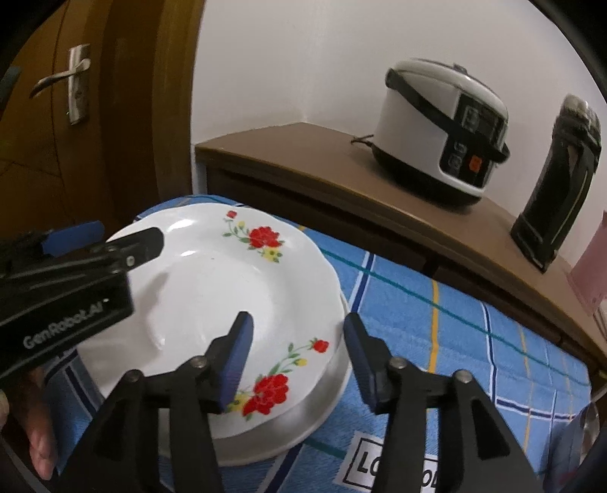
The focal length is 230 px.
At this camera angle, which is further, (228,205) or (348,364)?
(228,205)

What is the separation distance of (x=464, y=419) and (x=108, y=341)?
176mm

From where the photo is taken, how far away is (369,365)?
7.6 centimetres

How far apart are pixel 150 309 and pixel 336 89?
64.1 cm

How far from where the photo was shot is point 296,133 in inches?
16.99

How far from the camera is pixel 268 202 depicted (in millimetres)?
305

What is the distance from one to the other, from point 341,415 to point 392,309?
3.99 inches

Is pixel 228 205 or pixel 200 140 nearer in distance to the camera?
pixel 228 205

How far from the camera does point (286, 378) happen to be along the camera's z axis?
0.338ft

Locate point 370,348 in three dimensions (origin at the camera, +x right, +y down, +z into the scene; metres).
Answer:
(0.030, 0.036, 0.085)

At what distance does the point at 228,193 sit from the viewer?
1.077 ft

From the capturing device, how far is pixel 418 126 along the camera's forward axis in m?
0.229

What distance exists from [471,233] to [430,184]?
0.281 ft

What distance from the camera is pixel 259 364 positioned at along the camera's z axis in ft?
0.392

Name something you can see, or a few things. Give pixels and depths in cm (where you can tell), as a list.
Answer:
- black flask [558, 182]
- wider grey dish [330, 394]: 12.0 cm
- wooden sideboard [304, 152]: 33.3 cm
- white rice cooker [440, 125]: 20.5 cm

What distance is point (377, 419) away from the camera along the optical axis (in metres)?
0.115

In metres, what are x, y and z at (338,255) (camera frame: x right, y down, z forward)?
(0.042, -0.004, 0.227)

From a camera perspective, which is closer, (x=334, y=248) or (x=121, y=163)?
(x=334, y=248)
